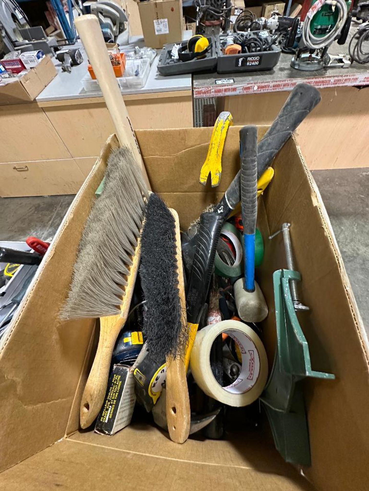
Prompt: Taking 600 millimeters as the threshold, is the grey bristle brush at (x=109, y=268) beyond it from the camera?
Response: No.

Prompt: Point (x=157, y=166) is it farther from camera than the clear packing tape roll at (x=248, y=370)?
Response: Yes.

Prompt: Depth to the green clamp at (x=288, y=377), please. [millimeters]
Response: About 271 millimeters.

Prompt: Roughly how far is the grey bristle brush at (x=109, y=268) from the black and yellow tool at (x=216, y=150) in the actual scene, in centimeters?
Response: About 21.4 centimeters.

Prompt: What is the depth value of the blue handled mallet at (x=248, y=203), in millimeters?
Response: About 361 millimeters.

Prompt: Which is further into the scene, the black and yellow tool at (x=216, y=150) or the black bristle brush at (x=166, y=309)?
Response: The black and yellow tool.

